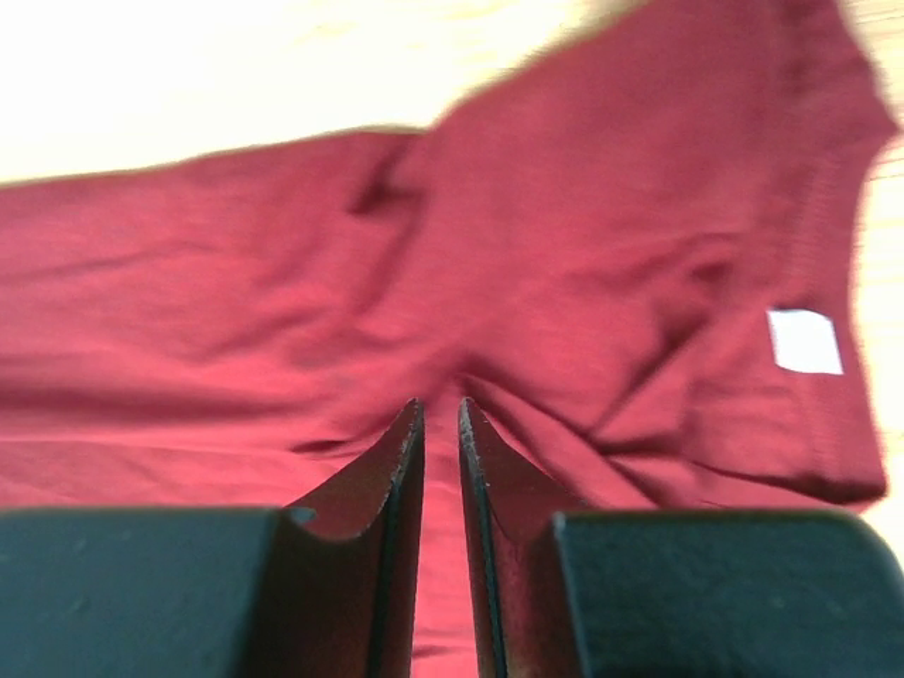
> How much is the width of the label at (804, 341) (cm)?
I'd put it at 2.5 centimeters.
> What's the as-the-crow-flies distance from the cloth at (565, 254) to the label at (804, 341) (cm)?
Straight line: 10.4 centimeters.
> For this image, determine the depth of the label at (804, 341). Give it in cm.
I'd say 21.8 centimeters.
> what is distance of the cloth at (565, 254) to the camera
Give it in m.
0.210 meters, roughly.
